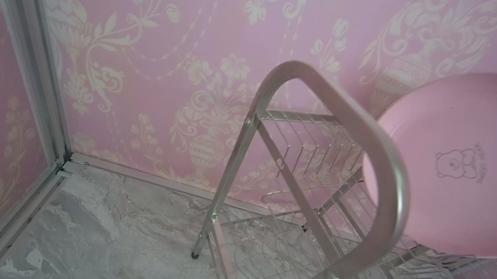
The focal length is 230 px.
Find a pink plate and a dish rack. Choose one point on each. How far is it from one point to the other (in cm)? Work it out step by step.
Pink plate: pixel (474, 129), depth ≈ 26.3 cm
Dish rack: pixel (289, 256), depth ≈ 54.7 cm
Difference in the image plane ≈ 28.6 cm
Depth difference = 54.7 - 26.3 = 28.4 cm
Straight-line distance = √(difference in the image plane² + depth difference²) = √(28.6² + 28.4²) = 40.3 cm
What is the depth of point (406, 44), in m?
0.355
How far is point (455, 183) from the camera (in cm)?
27.4
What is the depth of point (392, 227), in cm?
12.3
